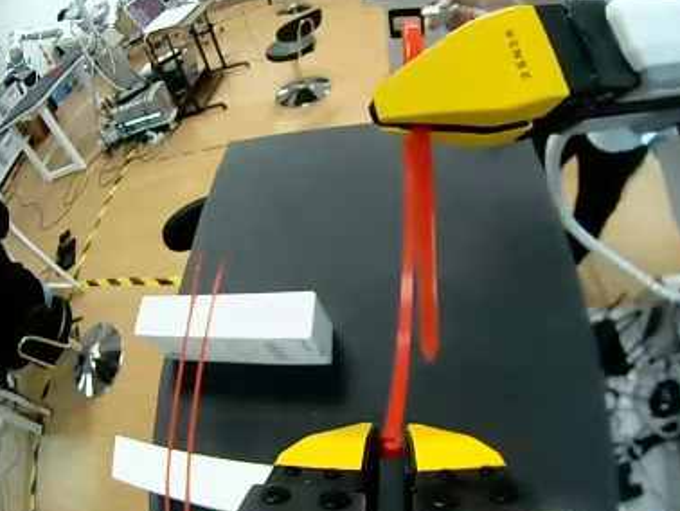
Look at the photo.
1. So how far is the surface at (117, 333) from the surface at (610, 238)?
(A) 231 cm
(B) 127 cm
A
2. Give me the depth of the surface at (610, 238).
(A) 569 cm
(B) 279 cm
(C) 67 cm
(D) 137 cm
D
3. The surface at (353, 54) vs the surface at (366, 96), which is nearer the lens?
(A) the surface at (366, 96)
(B) the surface at (353, 54)
A
4. Tell me the distance from the viewpoint to the surface at (170, 8).
(A) 199 cm
(B) 114 cm
A
5. Estimate, in the real 3D scene, the distance from the surface at (170, 8) to the surface at (366, 96).
(A) 108 cm
(B) 152 cm
B
6. What's the distance to the surface at (117, 333) from the camera position?
(A) 159 cm
(B) 101 cm
A
